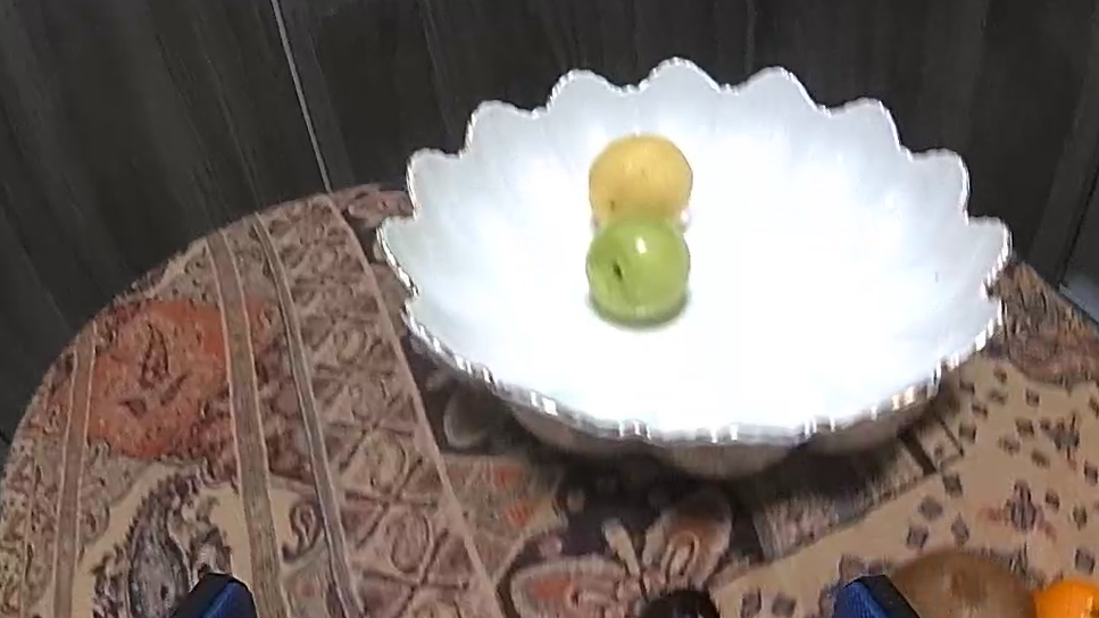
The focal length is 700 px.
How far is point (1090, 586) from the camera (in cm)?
17.6
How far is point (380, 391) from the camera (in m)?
0.322
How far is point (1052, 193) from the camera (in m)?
0.394
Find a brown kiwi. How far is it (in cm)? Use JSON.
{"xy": [972, 601], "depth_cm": 16.1}
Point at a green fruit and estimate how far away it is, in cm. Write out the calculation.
Pixel: (638, 262)
Edges: (638, 217), (638, 324)
Apparent span = 324 − 217 = 107 px
True span ≈ 4.8 cm
Distance = focal length × true span ÷ apparent span = 700 × 4.8 ÷ 107 = 31.4 cm
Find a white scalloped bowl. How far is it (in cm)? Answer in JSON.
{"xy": [846, 273], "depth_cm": 33.5}
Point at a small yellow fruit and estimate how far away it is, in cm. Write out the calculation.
Pixel: (638, 175)
Edges: (588, 181), (692, 176)
Apparent span = √((692 − 588)² + (181 − 176)²) = 104 px
True span ≈ 5.4 cm
Distance = focal length × true span ÷ apparent span = 700 × 5.4 ÷ 104 = 36.3 cm
